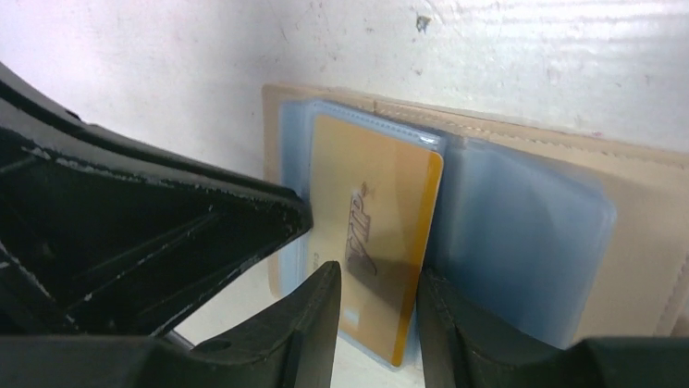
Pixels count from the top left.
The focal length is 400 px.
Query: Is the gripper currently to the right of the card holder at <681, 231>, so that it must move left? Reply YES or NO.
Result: NO
